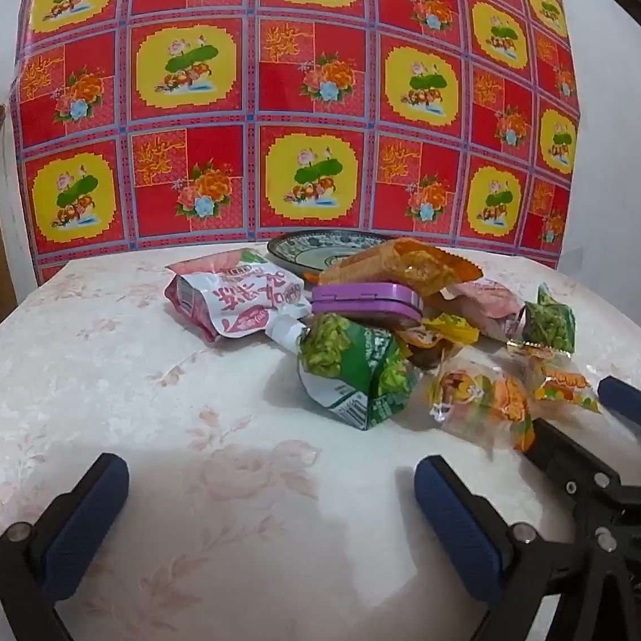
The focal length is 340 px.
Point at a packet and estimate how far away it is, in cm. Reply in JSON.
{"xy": [229, 291], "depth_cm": 18.0}
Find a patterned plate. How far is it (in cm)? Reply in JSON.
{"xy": [301, 251], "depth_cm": 33.6}
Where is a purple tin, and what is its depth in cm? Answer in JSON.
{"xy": [383, 304], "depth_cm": 15.7}
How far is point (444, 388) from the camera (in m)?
0.124
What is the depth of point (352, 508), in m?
0.104
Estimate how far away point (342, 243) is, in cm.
36.4
